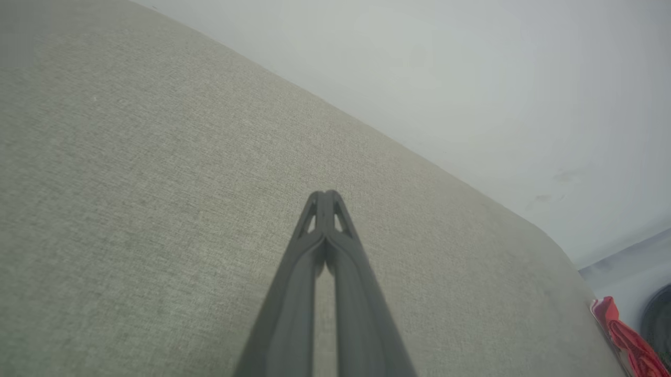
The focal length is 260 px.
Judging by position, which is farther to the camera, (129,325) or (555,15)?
(555,15)

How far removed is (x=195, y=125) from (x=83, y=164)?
92 millimetres

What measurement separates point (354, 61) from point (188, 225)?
51.6cm

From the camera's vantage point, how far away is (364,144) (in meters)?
0.390

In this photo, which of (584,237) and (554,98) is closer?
(554,98)

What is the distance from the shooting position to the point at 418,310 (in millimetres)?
230

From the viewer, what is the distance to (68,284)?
0.126m

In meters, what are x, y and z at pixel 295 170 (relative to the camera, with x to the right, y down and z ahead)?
(-0.040, -0.008, 0.268)

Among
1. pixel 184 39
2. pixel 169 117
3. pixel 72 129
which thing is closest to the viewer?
pixel 72 129

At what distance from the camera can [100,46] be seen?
0.255 meters

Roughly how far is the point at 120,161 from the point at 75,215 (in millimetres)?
50

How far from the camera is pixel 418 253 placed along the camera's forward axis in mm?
277

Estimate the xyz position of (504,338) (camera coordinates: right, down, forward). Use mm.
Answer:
(179, 169, 262)

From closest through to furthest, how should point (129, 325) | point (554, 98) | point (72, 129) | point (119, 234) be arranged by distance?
1. point (129, 325)
2. point (119, 234)
3. point (72, 129)
4. point (554, 98)

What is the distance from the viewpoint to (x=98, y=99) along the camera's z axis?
0.207m

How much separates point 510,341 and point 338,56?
22.37 inches

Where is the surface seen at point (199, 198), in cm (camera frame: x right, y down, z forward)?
(-10.2, 1.5, 19.3)

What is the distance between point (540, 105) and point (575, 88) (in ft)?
0.259

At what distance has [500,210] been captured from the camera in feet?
1.663

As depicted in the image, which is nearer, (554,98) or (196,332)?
(196,332)

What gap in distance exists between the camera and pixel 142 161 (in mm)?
189

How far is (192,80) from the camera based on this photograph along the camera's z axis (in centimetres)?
28.6

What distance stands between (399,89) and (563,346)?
537 mm
